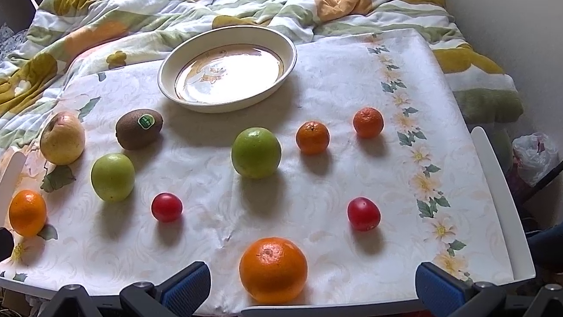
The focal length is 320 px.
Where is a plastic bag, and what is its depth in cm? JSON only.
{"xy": [535, 152], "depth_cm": 71.5}
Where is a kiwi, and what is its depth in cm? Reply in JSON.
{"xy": [137, 128], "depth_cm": 34.2}
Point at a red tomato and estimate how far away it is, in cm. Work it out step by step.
Pixel: (166, 206)
Edges: (166, 192), (166, 222)
Span in the image = 222 - 192 = 30 px
True span ≈ 3.0 cm
Depth = focal length · true span / span in the image = 320 · 3.0 / 30 = 32.0 cm
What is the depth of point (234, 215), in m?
0.319
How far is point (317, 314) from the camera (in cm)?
25.6
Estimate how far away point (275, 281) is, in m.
0.247
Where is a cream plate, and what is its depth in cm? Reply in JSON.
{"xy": [228, 68], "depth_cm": 44.4}
